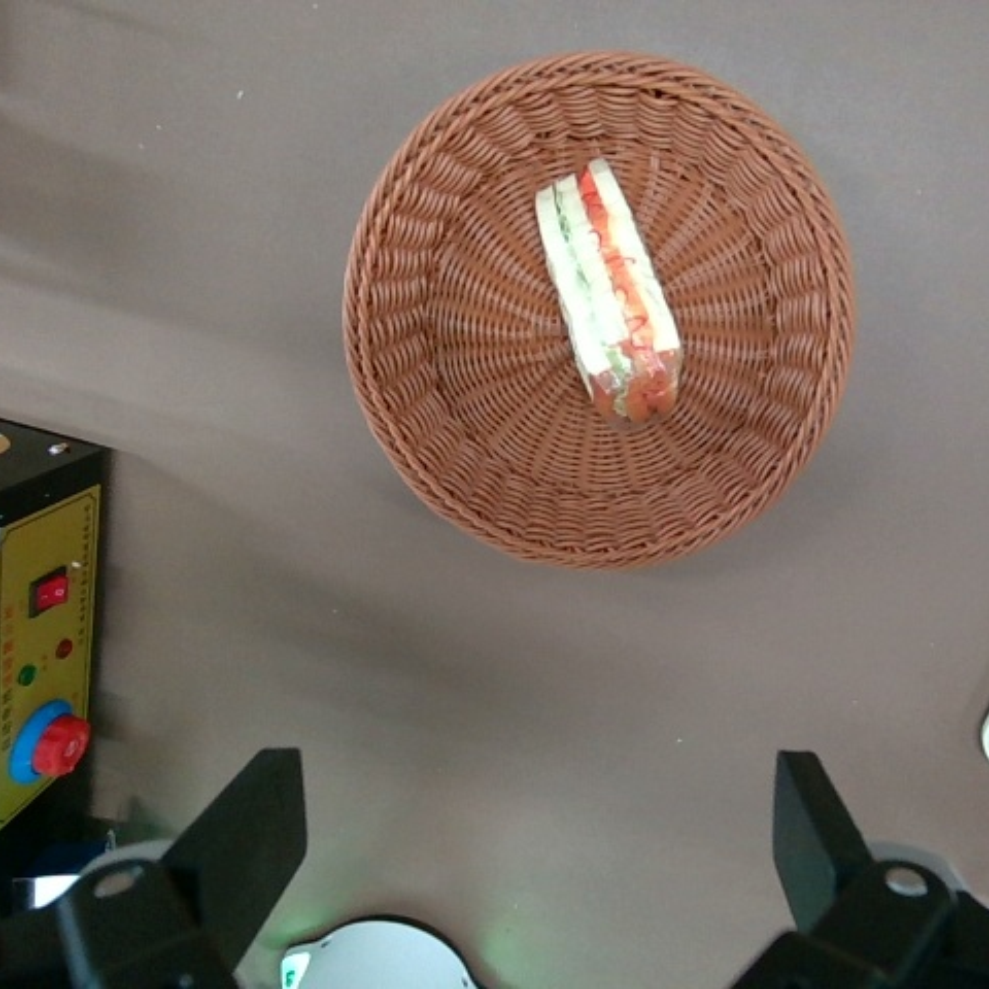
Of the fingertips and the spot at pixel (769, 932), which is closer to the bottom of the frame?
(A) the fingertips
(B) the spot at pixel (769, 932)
(B) the spot at pixel (769, 932)
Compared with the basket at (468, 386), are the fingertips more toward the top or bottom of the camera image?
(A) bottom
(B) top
(A) bottom
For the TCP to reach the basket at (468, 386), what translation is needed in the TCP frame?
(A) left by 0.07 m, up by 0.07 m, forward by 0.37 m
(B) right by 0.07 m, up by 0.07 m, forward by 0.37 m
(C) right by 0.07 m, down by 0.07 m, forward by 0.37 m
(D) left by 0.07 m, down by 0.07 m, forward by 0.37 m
(A) left by 0.07 m, up by 0.07 m, forward by 0.37 m
